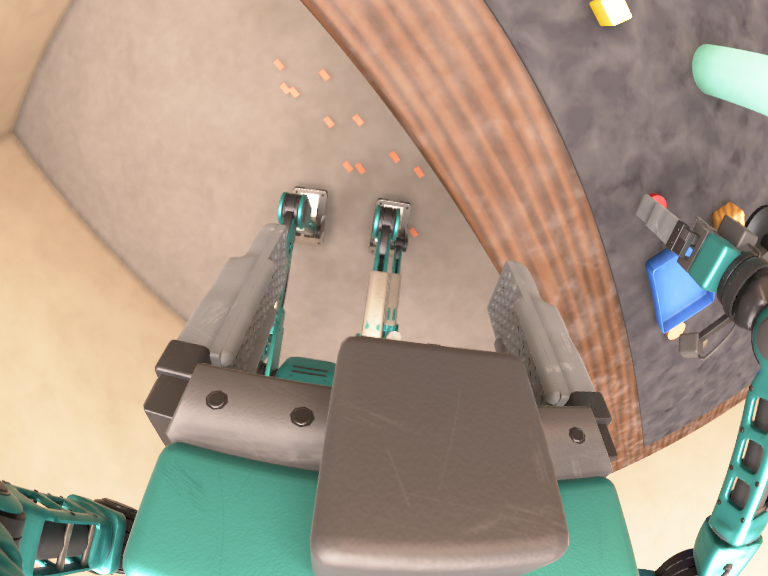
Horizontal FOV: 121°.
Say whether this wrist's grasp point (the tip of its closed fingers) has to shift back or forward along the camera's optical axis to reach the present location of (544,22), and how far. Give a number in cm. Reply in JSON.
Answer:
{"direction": "forward", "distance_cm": 11.7}

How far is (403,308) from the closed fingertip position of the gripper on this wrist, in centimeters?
128.3

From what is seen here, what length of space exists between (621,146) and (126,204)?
61.48 inches

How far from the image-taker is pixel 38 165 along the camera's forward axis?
3.387 ft

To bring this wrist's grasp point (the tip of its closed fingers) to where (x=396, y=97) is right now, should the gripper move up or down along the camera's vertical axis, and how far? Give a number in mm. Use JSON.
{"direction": "up", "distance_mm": 189}

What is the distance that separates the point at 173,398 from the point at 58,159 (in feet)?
5.702

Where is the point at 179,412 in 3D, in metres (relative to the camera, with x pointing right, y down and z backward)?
(-0.040, 0.024, -0.060)

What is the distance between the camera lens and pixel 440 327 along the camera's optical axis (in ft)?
4.893

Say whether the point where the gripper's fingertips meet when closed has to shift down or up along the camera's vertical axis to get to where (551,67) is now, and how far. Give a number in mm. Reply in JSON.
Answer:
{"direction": "up", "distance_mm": 223}

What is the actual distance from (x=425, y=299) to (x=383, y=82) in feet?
3.663

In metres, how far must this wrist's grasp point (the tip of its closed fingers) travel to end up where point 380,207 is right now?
0.613

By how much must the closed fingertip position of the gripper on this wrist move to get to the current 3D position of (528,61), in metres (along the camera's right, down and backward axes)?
(0.144, -0.225, -0.144)

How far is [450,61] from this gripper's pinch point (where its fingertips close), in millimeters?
279

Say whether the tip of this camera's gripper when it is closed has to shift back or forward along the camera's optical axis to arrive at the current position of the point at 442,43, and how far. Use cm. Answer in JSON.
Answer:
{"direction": "forward", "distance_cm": 14.6}

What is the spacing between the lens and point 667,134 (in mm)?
326

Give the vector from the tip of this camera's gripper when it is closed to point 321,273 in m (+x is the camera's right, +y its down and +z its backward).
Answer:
(-0.239, -0.046, -1.190)

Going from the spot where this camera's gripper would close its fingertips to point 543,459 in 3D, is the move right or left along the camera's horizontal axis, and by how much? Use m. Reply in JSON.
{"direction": "right", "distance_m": 0.017}

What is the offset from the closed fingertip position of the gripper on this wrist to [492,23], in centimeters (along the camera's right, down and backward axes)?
(10.5, -25.8, -12.9)

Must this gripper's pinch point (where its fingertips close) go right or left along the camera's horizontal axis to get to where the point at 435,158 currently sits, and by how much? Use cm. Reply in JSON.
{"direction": "right", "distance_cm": 5.3}

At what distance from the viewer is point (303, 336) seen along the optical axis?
5.077 feet
